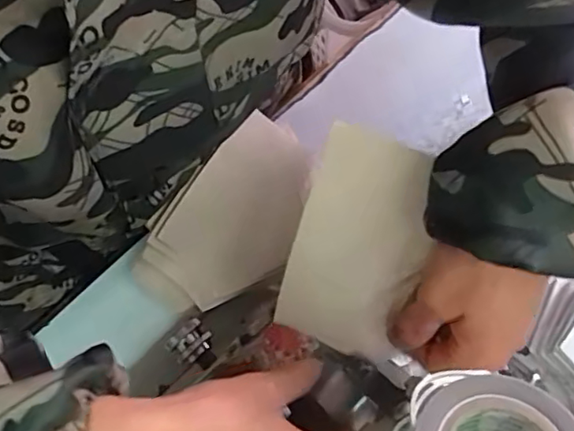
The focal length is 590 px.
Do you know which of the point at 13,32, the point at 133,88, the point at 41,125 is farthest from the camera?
the point at 133,88

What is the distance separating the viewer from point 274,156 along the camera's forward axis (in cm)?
47.6

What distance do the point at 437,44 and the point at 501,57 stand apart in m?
0.273

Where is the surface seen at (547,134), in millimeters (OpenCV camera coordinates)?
(122, -38, 275)

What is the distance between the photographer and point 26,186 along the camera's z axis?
0.307 meters

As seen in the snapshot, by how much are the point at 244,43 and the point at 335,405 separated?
0.789 feet

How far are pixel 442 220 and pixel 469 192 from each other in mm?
24

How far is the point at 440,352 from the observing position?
33.4cm

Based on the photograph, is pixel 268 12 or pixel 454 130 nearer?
pixel 268 12

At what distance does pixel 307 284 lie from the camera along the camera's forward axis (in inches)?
14.76

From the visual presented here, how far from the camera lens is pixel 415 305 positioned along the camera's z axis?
0.332 metres

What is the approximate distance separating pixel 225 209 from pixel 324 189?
0.401ft

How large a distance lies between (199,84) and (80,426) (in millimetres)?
210

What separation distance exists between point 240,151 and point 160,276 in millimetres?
122

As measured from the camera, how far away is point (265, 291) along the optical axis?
1.660 ft

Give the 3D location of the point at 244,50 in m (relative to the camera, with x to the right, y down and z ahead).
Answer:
(-0.027, -0.107, 0.379)

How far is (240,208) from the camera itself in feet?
1.531

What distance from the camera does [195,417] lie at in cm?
27.8

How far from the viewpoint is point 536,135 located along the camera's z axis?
0.277 m

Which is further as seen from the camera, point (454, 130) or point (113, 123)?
point (454, 130)

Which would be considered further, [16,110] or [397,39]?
[397,39]

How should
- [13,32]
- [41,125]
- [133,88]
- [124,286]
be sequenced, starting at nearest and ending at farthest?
[13,32] → [41,125] → [133,88] → [124,286]

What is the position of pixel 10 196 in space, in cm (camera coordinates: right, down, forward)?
(-14.7, -1.0, 31.1)
